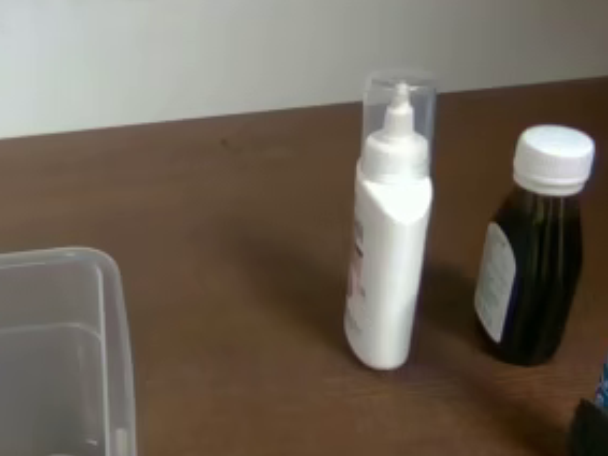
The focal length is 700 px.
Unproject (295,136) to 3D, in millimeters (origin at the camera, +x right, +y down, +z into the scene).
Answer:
(-9, -76, 585)

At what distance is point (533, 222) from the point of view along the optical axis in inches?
13.09

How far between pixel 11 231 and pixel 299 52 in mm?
299

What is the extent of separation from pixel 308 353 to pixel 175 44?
0.33 metres

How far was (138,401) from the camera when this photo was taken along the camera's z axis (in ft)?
1.08

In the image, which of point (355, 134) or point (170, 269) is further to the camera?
point (355, 134)

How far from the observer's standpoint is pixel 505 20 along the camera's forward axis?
2.132 feet

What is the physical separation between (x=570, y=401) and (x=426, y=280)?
0.334ft

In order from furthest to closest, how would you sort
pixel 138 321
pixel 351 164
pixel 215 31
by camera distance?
pixel 215 31
pixel 351 164
pixel 138 321

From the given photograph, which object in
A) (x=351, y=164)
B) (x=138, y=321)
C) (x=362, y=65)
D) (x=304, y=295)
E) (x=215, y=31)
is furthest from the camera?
(x=362, y=65)

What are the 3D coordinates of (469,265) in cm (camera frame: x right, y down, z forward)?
(9.4, 2.2, 43.5)

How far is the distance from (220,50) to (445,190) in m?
0.23

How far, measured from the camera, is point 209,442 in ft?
1.02

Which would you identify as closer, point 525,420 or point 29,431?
point 29,431

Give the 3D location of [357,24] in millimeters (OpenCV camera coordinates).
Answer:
(45, -176, 615)

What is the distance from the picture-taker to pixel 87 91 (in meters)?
0.59

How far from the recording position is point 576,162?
31.5 cm

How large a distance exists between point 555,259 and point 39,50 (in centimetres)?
43.1

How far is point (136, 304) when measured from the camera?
390mm

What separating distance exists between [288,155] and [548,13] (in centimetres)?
28.4

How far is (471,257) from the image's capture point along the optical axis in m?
0.44

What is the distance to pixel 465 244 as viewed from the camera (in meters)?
0.46

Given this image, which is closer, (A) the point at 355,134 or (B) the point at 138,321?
(B) the point at 138,321
